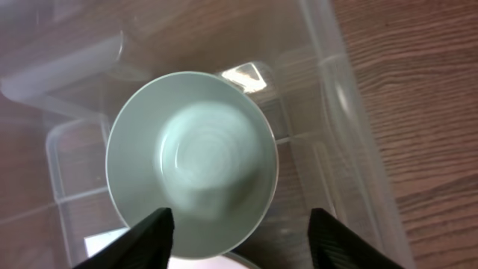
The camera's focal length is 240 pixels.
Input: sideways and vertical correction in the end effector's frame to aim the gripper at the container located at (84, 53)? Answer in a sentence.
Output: Shift 16.7 centimeters to the left and 4.2 centimeters up.
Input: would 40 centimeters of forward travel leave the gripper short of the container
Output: no
